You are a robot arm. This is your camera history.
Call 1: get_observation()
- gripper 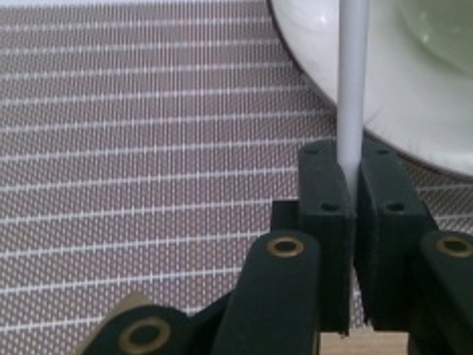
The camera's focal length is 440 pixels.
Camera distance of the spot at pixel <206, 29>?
20.5 centimetres.
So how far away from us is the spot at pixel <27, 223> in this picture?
17.9 centimetres.
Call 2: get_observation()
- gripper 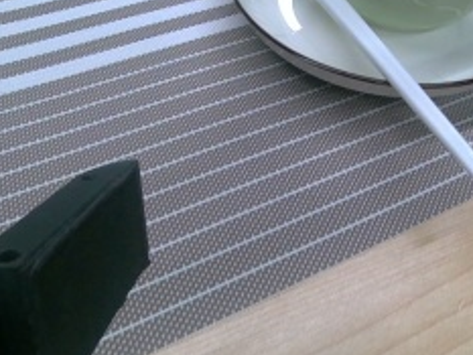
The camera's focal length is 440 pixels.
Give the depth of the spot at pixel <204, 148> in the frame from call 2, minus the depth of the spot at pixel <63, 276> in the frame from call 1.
4.3 centimetres.
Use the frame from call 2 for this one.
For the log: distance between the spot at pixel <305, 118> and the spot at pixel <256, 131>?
2.6 centimetres.
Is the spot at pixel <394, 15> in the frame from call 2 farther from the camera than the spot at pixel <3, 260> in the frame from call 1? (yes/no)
Yes.
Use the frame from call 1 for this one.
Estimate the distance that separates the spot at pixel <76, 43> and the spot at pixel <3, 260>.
9.6 centimetres.
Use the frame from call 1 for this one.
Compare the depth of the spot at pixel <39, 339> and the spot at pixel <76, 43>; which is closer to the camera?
The spot at pixel <39, 339>.
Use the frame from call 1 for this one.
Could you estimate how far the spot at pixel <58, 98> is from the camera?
19.6 centimetres.
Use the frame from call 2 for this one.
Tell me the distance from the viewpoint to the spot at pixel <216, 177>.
20.7 centimetres.
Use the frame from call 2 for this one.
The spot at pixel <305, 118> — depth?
22.1 centimetres.
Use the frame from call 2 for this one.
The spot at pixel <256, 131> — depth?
21.9 centimetres.
